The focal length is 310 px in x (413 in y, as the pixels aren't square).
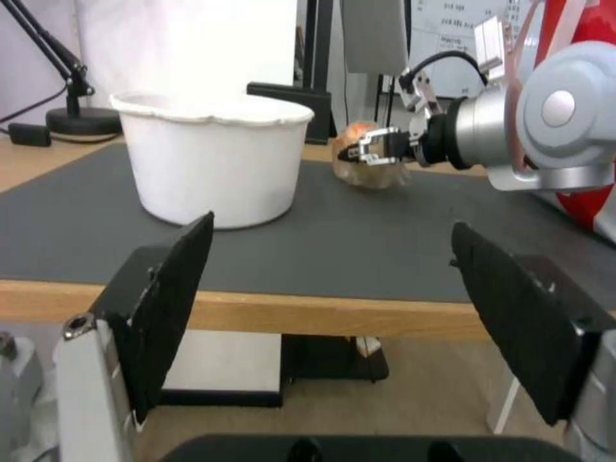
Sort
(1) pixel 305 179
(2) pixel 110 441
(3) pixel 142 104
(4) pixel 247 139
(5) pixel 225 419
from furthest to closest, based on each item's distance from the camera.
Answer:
(5) pixel 225 419, (1) pixel 305 179, (3) pixel 142 104, (4) pixel 247 139, (2) pixel 110 441

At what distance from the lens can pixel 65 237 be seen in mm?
288

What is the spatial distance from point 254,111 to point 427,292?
32.3cm

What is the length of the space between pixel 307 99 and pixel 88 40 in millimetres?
573

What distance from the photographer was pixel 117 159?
0.496 meters

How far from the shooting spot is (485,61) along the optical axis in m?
0.328

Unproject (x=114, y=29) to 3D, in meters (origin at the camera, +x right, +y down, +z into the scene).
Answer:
(-0.489, -0.377, 0.773)

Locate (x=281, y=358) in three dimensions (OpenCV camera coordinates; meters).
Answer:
(-0.102, 0.358, 1.155)

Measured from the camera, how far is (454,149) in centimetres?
36.5

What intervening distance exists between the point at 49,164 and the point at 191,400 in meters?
0.874

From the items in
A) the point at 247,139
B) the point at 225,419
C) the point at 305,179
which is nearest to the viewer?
the point at 247,139

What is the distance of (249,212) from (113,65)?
71.4 cm

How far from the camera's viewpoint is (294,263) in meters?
0.293

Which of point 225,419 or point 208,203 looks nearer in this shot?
point 208,203

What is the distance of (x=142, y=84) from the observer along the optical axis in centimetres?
81.0

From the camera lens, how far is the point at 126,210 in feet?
1.134

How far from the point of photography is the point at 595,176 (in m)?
0.279

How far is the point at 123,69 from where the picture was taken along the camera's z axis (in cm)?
80.0

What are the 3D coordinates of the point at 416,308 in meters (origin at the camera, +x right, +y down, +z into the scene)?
(0.089, 0.049, 0.256)

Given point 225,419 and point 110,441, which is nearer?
point 110,441

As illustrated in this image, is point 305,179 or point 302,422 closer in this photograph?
point 305,179

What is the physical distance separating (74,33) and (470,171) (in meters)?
0.943

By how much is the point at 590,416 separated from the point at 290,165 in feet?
0.986
